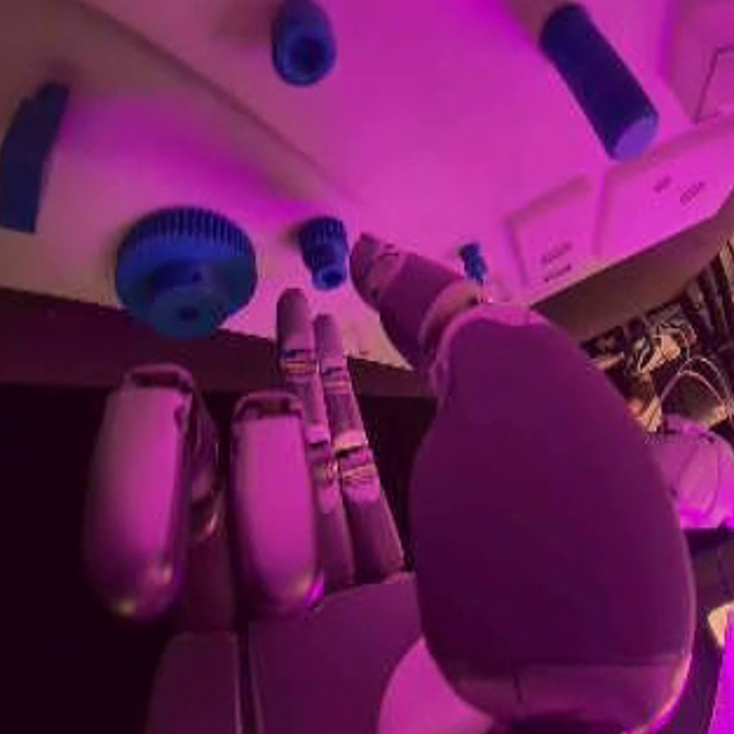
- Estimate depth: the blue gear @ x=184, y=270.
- 4.4 inches
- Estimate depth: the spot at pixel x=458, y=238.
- 6.8 inches
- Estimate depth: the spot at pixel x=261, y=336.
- 8.3 inches
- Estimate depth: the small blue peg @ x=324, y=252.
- 5.2 inches
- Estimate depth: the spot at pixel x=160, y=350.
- 7.6 inches
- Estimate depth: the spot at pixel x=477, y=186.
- 5.3 inches
